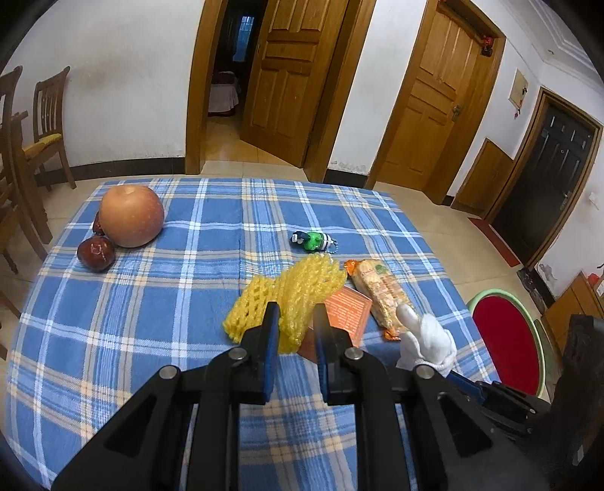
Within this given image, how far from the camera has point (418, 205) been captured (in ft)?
6.064

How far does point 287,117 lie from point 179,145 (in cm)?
88.4

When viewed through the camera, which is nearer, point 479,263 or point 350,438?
point 350,438

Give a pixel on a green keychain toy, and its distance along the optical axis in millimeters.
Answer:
(313, 240), 255 millimeters

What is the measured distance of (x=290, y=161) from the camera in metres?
1.831

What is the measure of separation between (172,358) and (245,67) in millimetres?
3967

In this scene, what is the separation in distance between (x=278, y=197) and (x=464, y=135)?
2.233 m

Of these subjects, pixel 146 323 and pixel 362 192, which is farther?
pixel 362 192

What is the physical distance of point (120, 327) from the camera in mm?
147

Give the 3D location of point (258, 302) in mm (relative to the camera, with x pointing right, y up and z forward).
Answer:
(-26, -34, 144)

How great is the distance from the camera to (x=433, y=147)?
1.817m

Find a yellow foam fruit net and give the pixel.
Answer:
(290, 298)

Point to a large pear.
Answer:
[131, 216]

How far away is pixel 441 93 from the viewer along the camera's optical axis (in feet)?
4.602

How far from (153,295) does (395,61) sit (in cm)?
173.3

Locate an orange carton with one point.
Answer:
[345,313]

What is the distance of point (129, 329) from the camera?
14.9cm

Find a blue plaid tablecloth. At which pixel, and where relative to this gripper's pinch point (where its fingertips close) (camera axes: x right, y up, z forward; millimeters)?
[150, 321], offset (-127, -26, 31)

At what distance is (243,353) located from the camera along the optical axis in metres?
0.075

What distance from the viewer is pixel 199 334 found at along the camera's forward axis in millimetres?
168

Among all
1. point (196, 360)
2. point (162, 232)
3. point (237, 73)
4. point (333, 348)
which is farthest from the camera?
point (237, 73)

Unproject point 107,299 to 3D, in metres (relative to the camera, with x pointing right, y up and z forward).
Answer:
(-0.182, -0.047, 0.159)

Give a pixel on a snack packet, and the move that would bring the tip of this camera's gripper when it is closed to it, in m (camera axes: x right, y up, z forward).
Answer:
[381,295], offset (0.080, -0.009, 0.083)
